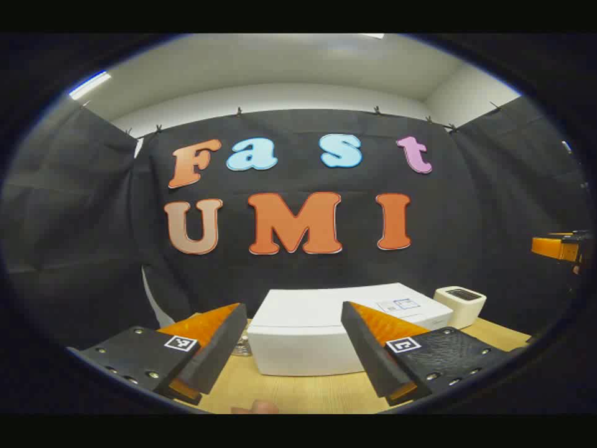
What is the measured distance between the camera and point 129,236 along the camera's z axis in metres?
0.811

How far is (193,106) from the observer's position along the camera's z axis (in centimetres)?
113.2

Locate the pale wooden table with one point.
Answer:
(319, 393)

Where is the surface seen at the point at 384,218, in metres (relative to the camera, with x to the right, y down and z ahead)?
(0.392, -0.029, 0.852)

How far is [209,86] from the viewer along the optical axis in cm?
113.1

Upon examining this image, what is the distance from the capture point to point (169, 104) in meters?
1.126

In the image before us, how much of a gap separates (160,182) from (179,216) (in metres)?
0.301

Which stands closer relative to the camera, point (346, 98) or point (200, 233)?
point (200, 233)

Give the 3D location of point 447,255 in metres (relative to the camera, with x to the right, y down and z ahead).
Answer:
(0.803, 0.184, 0.839)

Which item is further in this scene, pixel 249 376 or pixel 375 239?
pixel 375 239

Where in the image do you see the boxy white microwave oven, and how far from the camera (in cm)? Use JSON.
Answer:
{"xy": [313, 336], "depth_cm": 35.0}

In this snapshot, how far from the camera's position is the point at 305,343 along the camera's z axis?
354 mm

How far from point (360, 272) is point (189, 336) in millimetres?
828

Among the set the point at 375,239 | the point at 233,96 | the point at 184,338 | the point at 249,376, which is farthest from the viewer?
the point at 233,96

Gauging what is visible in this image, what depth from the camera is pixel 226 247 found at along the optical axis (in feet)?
2.752

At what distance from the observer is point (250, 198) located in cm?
85.5

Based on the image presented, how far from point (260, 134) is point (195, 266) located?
81.9 cm

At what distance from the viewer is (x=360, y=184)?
87.5 cm

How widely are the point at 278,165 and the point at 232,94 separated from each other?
0.940m
